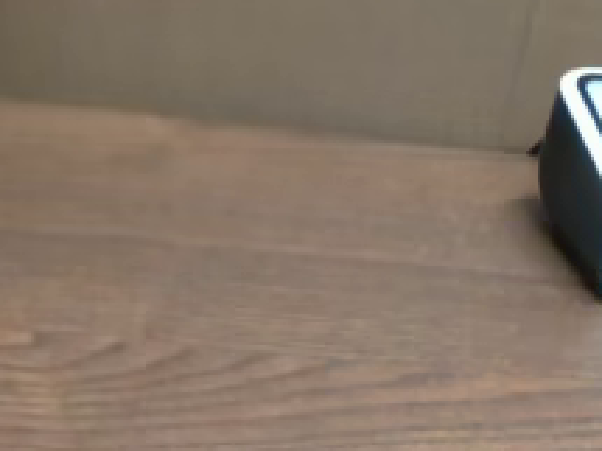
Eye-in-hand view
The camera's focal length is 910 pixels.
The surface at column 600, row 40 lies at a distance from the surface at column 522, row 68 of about 54 millimeters.
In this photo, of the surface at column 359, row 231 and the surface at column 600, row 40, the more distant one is the surface at column 600, row 40.
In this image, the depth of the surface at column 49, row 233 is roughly 478 millimeters.
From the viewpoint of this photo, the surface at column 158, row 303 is 432 millimeters away.
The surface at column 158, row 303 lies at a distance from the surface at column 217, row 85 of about 235 millimeters.
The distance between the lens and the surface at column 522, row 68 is 611 millimeters.
